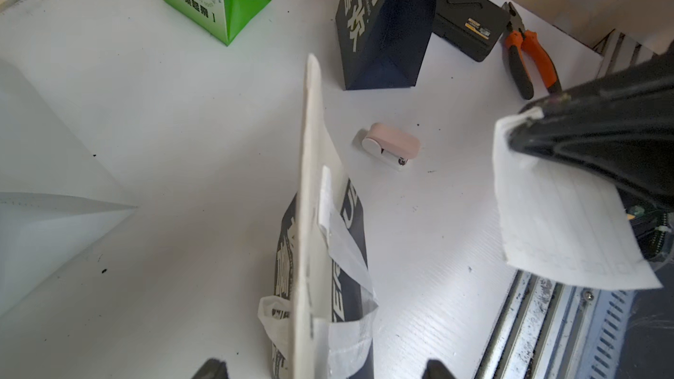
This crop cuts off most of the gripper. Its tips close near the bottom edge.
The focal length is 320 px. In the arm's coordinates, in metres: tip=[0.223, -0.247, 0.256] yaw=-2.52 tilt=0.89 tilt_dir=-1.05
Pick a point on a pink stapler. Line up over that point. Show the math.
Pink stapler: at (391, 148)
Where the gripper would land: (295, 354)
Gap right in the image: about 0.105 m
Gap up in the image: about 0.204 m
Image right, in the arm's axes = (cos(yaw), sin(yaw)) = (cos(-2.52), sin(-2.52)) = (-0.813, -0.582)
Image up, in the arm's axes = (-sin(yaw), cos(yaw)) = (0.582, -0.813)
Move = gap right * image right + gap up * image up = 0.105 * (-0.813, -0.582) + 0.204 * (0.582, -0.813) = (0.033, -0.227) m
New position = tip + move = (0.223, -0.247) + (0.033, -0.227) = (0.256, -0.474) m
Length of the move = sqrt(0.033^2 + (-0.227)^2) = 0.229 m
Lined up to begin with (within 0.02 m)? 0.229 >= 0.02, so no
